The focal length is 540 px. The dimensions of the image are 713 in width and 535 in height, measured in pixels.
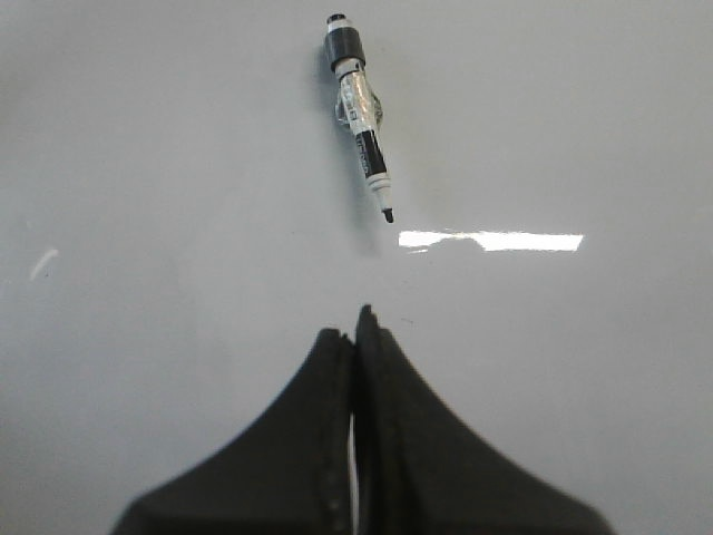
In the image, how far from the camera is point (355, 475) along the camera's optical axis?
87 millimetres

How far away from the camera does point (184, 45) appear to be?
37.2cm

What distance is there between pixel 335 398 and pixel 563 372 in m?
0.308

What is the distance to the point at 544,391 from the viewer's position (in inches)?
14.14

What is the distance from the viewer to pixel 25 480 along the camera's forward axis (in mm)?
369

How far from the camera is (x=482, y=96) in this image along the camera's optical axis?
37.0 cm

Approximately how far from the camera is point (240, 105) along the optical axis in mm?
370

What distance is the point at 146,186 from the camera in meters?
0.366

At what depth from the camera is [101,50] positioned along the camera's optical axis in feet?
1.220

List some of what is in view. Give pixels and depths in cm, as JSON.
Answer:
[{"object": "marker", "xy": [359, 112], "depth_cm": 34.6}]

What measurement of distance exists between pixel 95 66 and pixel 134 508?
382 mm

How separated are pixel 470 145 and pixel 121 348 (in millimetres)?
269

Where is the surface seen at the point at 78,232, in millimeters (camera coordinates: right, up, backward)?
(-185, 7, -365)

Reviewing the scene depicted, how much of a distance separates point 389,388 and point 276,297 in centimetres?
27.7

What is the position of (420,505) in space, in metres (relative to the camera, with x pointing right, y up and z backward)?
(0.007, -0.028, -0.060)
